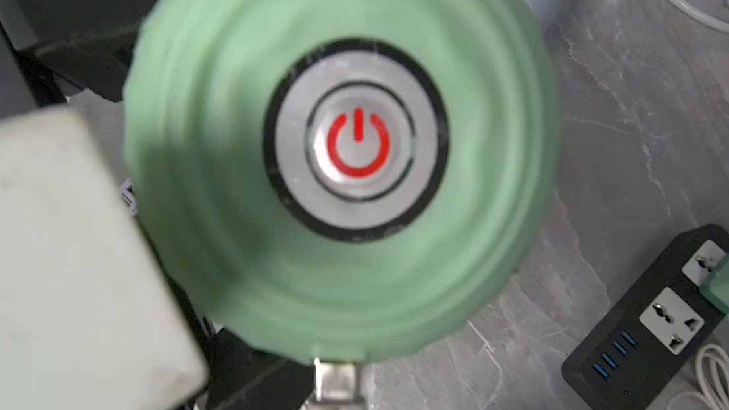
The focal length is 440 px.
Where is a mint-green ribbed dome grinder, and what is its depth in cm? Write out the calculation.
Pixel: (343, 118)
Edges: (126, 127), (557, 127)
Size in pixels = 557 - 126 = 431 px
Real size ~ 7.4 cm
Depth = focal length * real size / size in pixels = 440 * 7.4 / 431 = 7.6 cm
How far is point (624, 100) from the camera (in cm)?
39.8
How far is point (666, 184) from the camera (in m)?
0.377
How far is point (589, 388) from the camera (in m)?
0.318
